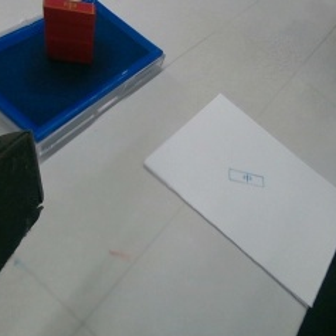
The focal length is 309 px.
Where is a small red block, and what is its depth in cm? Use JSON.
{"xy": [70, 28], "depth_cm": 20.4}
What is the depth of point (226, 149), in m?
0.249
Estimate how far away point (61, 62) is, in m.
0.225
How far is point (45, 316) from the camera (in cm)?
16.1
